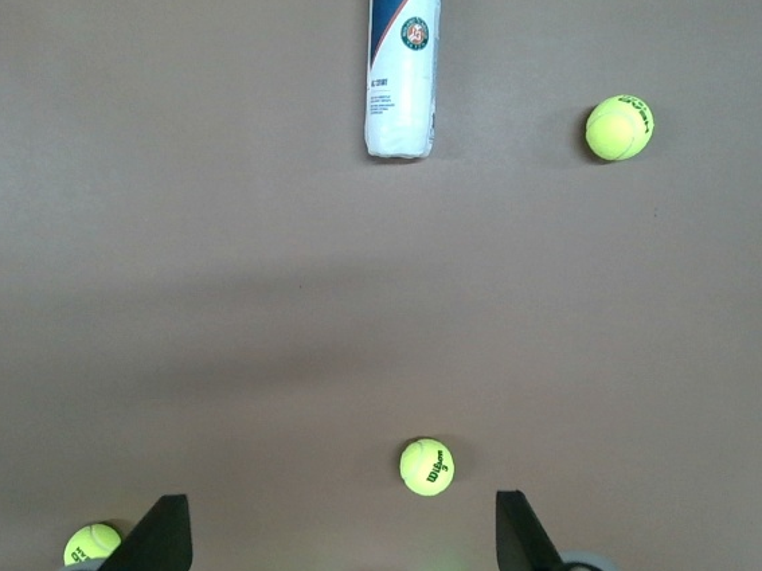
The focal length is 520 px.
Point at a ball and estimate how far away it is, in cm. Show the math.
Pixel: (621, 124)
Edges: (620, 96), (620, 159)
Span in the image = 159 - 96 = 63 px
Actual span ~ 6.4 cm
Distance from the camera = focal length * actual span / span in the image = 520 * 6.4 / 63 = 52.8 cm
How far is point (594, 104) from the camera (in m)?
0.581
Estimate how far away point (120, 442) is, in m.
0.689
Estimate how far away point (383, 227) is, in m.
0.617
